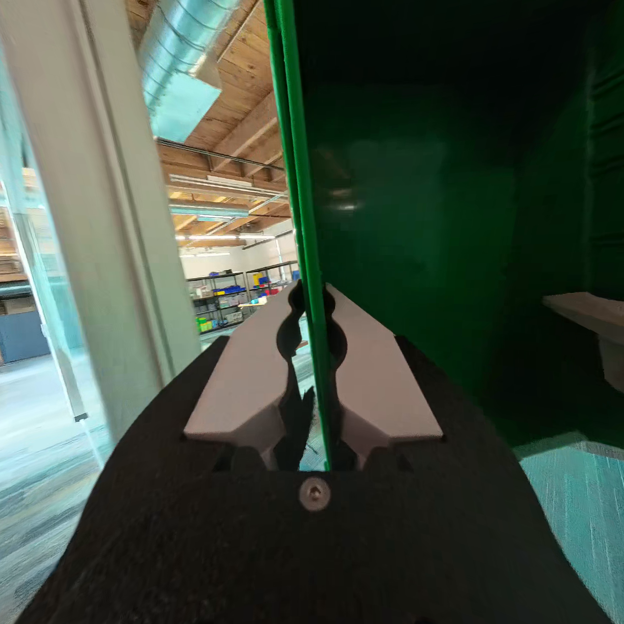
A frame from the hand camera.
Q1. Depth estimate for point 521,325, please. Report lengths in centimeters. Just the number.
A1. 22.2

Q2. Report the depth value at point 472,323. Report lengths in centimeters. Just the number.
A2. 21.7

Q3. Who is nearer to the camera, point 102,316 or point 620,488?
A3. point 102,316

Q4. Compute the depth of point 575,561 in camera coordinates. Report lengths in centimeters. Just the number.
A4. 100.9

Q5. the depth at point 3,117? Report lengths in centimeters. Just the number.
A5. 152.0

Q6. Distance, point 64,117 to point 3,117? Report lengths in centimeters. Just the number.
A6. 209.9

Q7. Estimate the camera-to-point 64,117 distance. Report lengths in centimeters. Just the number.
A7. 32.6

